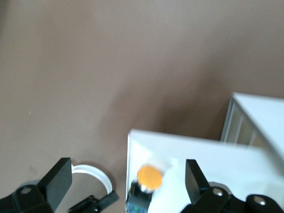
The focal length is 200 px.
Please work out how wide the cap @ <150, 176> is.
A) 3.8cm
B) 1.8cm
A
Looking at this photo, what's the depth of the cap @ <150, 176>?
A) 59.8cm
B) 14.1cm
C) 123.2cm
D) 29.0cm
D
